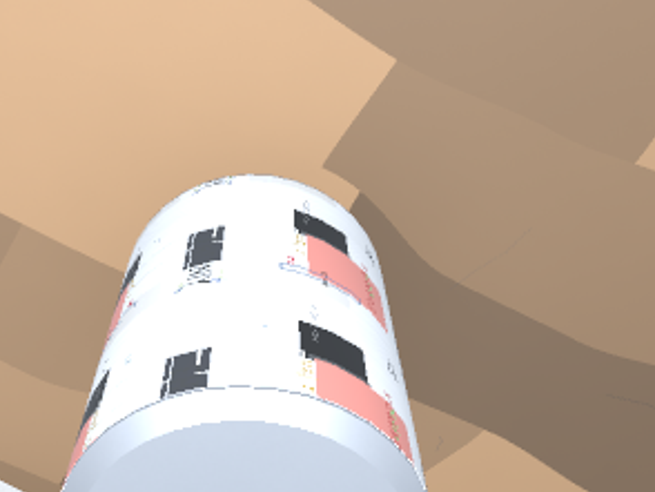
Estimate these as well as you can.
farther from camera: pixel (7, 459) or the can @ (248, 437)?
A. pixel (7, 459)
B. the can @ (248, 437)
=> A
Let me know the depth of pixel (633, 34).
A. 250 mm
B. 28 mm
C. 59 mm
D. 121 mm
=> A
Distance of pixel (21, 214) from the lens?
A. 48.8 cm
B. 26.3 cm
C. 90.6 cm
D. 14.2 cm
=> B
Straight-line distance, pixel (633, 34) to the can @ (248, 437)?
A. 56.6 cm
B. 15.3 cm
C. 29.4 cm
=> B
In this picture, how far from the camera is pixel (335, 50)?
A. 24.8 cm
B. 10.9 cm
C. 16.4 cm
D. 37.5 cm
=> A
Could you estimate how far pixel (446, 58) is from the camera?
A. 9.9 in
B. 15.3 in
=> A
